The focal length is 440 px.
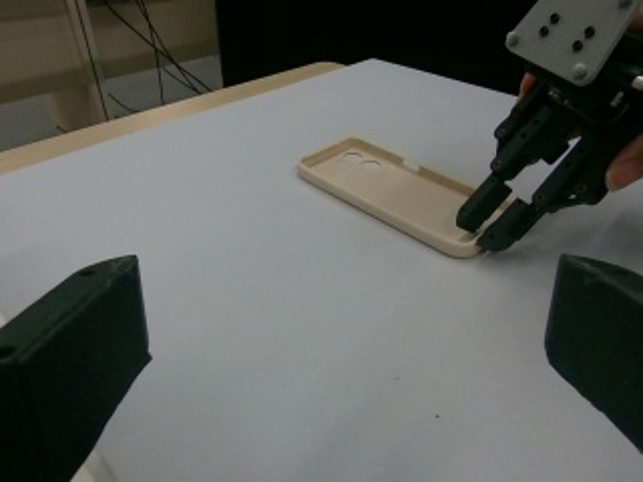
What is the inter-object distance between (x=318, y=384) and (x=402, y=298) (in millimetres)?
81

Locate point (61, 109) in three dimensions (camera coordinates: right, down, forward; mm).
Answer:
(-1068, -540, 1751)

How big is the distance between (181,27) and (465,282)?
167.8 centimetres

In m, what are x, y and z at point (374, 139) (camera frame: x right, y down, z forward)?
(0.054, -0.103, 0.446)

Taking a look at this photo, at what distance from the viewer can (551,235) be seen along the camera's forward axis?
0.331 m

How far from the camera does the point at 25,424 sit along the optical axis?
0.200 feet

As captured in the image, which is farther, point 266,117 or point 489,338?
point 266,117

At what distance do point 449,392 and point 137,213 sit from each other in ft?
0.813

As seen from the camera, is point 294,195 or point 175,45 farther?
point 175,45

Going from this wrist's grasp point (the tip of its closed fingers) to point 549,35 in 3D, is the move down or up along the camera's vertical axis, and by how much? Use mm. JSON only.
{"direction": "up", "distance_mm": 114}

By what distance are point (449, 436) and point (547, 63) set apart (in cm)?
19.3

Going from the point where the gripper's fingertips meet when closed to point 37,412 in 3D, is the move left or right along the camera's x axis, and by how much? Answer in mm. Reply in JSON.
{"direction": "left", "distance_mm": 48}

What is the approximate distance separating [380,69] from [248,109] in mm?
247

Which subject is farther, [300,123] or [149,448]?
[300,123]

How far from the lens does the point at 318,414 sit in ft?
0.668

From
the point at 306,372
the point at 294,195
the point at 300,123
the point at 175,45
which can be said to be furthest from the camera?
the point at 175,45

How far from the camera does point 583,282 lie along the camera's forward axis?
79mm

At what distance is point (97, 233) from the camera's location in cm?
30.3

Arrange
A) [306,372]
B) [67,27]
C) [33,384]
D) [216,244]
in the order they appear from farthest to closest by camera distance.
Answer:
[67,27], [216,244], [306,372], [33,384]

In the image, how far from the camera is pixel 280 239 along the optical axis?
0.308m

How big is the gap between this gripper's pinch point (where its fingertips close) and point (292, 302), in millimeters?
152

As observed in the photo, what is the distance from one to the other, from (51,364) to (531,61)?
258 millimetres

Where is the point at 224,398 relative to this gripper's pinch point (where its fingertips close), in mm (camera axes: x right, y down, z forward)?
(-53, 68, 93)

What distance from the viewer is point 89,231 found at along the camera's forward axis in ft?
1.002

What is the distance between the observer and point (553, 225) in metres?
0.343

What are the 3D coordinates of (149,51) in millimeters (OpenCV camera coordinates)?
(-624, -689, 1560)

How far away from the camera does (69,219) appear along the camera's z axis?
0.314 metres
